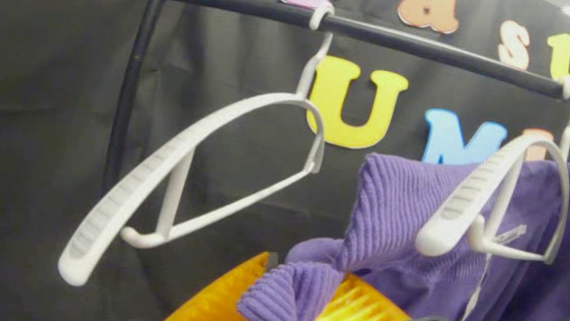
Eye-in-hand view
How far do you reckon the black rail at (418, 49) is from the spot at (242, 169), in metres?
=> It comes to 0.758 metres.
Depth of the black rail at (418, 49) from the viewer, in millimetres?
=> Close to 274 millimetres.
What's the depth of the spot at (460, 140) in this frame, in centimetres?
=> The depth is 102.0 centimetres.
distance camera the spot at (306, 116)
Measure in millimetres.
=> Estimated at 1014 millimetres.
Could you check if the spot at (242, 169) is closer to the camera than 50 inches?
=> yes
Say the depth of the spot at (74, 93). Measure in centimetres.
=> It's about 65.7 centimetres away.
